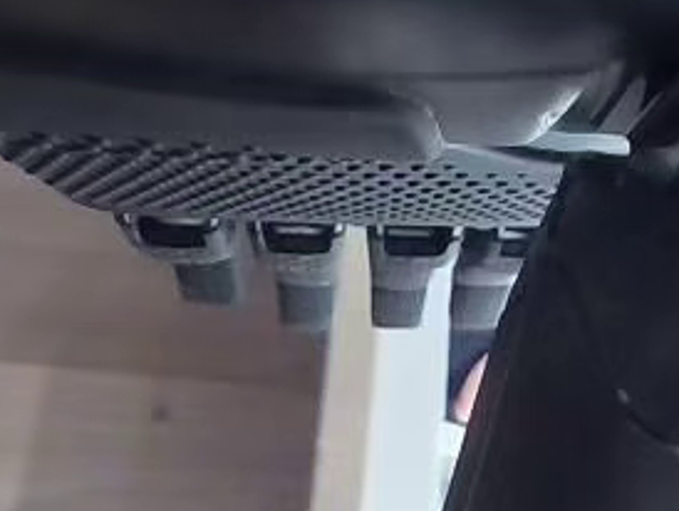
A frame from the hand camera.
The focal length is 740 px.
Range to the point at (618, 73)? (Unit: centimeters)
About 5 centimeters.
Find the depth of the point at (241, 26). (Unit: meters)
About 0.05 meters.
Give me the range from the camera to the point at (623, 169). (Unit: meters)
About 0.05 meters.
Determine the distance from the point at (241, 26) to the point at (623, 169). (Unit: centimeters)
About 3 centimeters.
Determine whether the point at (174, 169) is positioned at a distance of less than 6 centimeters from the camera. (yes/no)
No.
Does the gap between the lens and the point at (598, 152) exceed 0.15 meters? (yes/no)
No.
